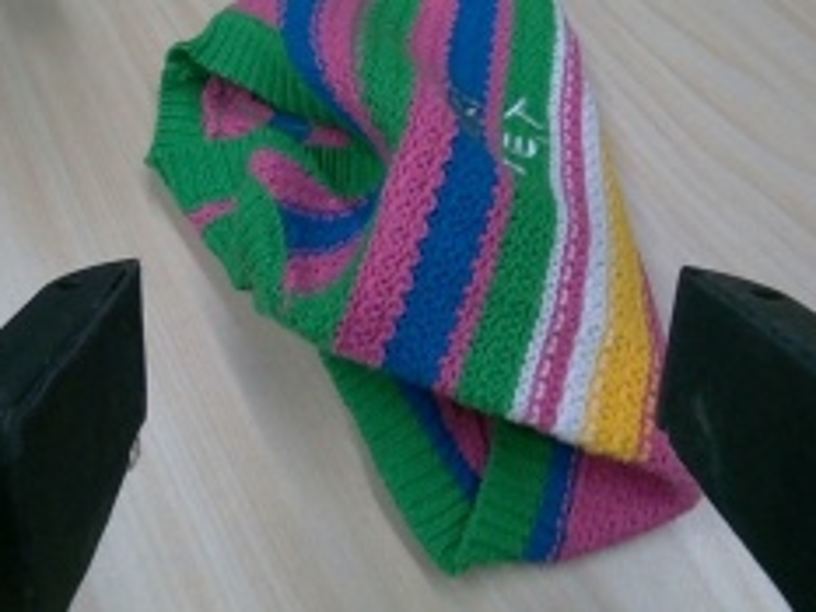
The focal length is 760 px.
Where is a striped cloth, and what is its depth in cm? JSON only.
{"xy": [404, 225], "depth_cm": 18.9}
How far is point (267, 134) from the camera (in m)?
0.24
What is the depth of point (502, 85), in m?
0.23
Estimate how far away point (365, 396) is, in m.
0.22
